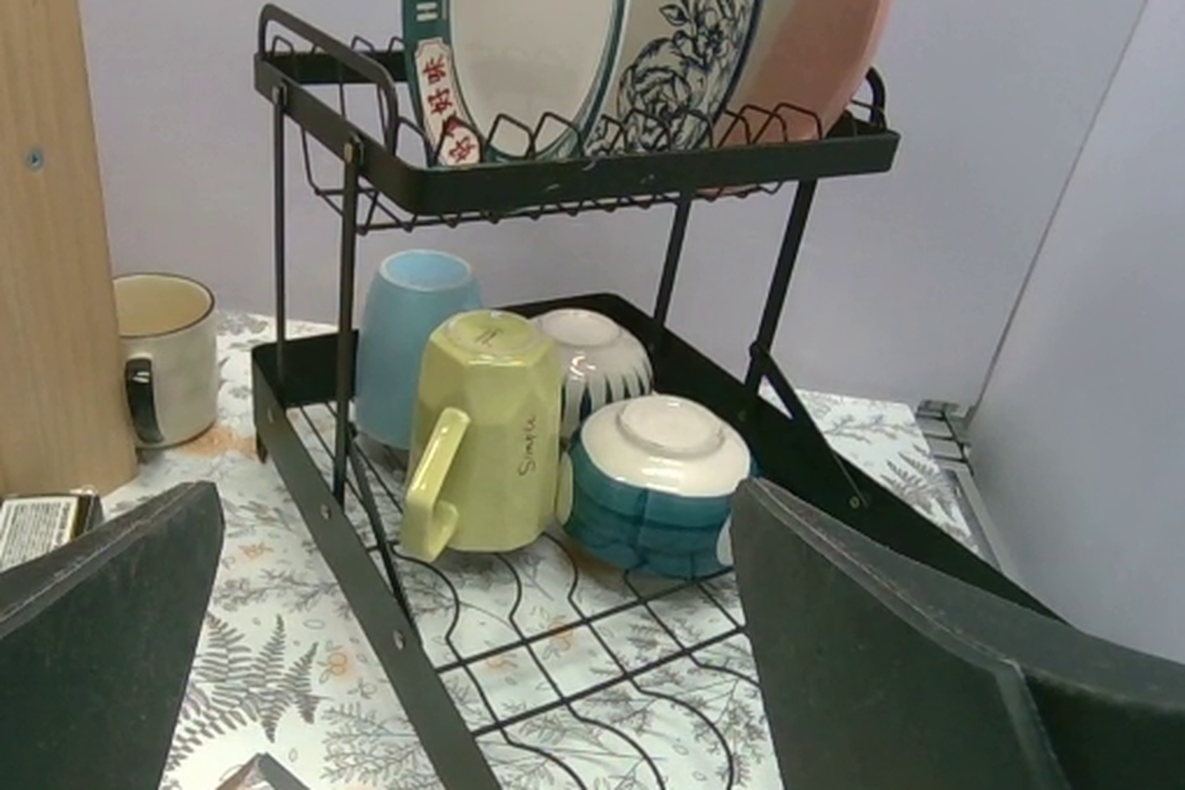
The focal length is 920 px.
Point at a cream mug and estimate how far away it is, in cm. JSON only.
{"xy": [166, 327], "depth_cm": 58.5}
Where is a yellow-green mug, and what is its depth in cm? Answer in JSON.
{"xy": [483, 485], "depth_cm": 46.5}
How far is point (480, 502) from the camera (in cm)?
47.0
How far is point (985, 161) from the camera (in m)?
0.627
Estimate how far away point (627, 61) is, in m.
0.371
